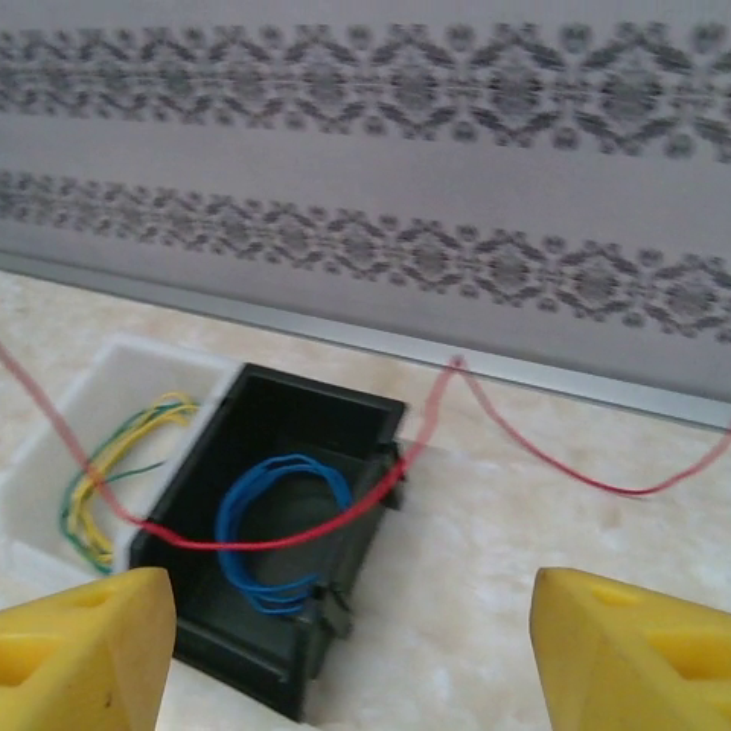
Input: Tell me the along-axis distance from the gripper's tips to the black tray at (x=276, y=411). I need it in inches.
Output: roughly 12.0 inches
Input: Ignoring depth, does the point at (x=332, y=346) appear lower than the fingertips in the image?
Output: no
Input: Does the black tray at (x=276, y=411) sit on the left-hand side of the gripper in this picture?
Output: yes
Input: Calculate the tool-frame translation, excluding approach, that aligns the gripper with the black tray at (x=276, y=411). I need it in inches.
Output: left 2.0 inches, down 5.5 inches
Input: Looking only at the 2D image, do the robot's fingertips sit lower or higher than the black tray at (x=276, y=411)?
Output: lower
